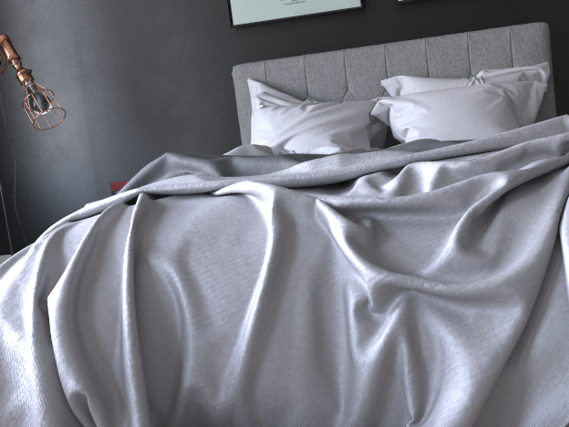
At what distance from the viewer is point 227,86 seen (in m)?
4.89

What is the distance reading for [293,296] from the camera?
202 cm

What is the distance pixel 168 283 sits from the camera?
2.13m

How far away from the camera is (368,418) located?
6.24 ft

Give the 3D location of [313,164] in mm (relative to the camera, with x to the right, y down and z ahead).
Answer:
(90, -152, 2529)

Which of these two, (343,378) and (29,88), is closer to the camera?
(343,378)

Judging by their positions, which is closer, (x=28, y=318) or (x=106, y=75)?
(x=28, y=318)

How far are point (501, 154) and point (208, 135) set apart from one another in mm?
3041

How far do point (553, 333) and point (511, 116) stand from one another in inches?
90.4

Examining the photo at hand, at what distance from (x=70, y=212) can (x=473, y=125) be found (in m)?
2.67

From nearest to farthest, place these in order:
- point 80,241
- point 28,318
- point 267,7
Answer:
point 28,318, point 80,241, point 267,7

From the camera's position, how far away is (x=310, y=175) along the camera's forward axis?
93.1 inches

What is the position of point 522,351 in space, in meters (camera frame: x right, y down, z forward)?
(0.55, 0.32, 1.82)

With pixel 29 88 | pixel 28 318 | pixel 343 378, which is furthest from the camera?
pixel 29 88

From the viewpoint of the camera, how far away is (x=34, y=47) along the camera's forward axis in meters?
5.14

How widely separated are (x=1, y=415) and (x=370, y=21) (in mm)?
3311

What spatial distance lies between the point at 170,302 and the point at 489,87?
2.43 metres

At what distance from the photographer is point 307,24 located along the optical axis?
4.74 meters

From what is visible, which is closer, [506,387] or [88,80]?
[506,387]

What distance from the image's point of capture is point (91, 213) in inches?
102

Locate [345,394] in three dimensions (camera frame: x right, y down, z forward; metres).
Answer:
(0.15, 0.44, 1.95)

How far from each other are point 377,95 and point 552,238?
276 cm

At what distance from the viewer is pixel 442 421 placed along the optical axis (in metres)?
1.79
